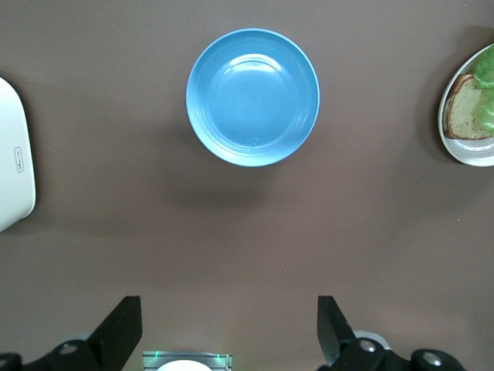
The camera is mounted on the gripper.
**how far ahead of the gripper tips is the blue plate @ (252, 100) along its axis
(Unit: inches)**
12.4

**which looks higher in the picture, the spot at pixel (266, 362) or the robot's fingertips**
the robot's fingertips

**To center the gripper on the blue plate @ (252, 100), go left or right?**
right

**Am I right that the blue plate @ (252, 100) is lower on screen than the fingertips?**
no

